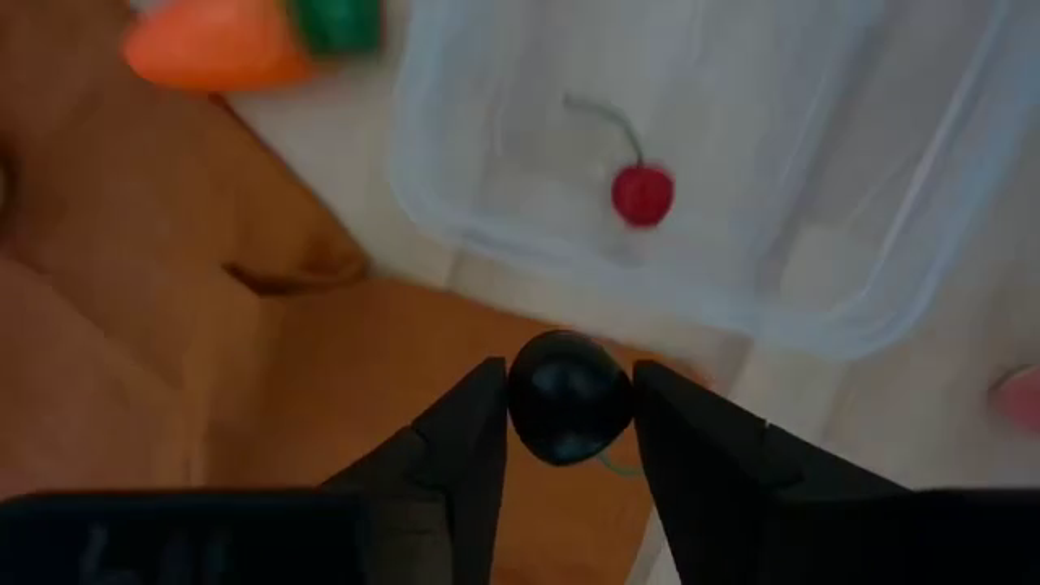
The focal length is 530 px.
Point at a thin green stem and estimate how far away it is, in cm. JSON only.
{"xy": [613, 468], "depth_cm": 24.4}
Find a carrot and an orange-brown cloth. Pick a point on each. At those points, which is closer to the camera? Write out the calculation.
Carrot: at (228, 39), depth ≈ 17.4 cm
Orange-brown cloth: at (244, 374), depth ≈ 20.0 cm
Comparison: 17.4 < 20.0
Closer: carrot
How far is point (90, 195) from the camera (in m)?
0.215
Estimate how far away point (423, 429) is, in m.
0.074
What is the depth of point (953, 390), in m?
0.242
